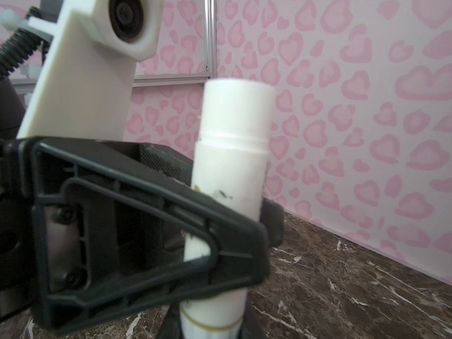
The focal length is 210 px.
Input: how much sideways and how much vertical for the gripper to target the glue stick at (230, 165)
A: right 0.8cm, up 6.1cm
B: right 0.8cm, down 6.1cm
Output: A
